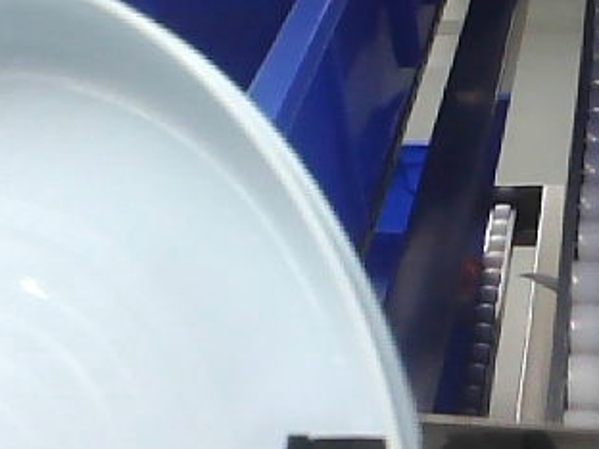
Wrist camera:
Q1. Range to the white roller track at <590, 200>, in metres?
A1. 0.583

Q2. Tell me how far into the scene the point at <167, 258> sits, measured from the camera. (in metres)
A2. 0.160

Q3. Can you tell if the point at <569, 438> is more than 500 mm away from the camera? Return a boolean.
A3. False

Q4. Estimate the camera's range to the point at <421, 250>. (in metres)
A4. 0.545

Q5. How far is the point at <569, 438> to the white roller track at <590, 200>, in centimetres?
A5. 22.0

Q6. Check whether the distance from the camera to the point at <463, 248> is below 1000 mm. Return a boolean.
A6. True

